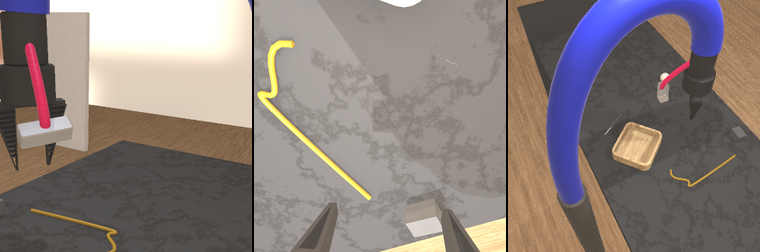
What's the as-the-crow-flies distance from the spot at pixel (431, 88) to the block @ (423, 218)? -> 173 mm
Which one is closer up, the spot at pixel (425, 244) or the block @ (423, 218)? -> The block @ (423, 218)
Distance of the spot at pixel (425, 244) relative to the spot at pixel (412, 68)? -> 1562 mm
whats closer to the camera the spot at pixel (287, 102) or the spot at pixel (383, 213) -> The spot at pixel (287, 102)
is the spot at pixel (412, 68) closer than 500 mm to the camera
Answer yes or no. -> Yes
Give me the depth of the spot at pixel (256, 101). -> 272 mm
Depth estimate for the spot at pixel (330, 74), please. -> 246 mm
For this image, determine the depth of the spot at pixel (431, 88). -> 242 mm
